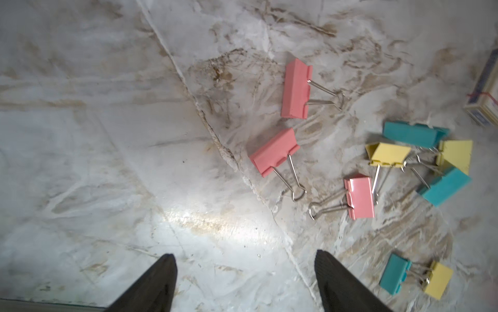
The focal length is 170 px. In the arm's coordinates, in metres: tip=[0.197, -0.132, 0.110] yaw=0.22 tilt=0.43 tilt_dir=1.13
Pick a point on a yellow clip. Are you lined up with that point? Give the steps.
Yellow clip: at (388, 155)
Spot straight below the gripper: (221, 200)
Offset right in the picture ≈ 0.203 m
Offset up in the picture ≈ 0.042 m
Picture right, in the arm's axes = (cos(yaw), sin(yaw)) = (cos(0.22), sin(0.22)) = (0.976, 0.218)
Picture up, in the arm's axes = (-sin(yaw), cos(yaw)) = (-0.218, 0.976)
Move = offset right × picture right + offset up × picture up = 0.203 × (0.976, 0.218) + 0.042 × (-0.218, 0.976) = (0.189, 0.085) m
Goal = tip + move = (0.197, -0.132) + (0.189, 0.085) = (0.386, -0.047) m
Distance to move = √(0.189² + 0.085²) = 0.207 m
Lined up (within 0.02 m)? 0.207 ≥ 0.02, so no
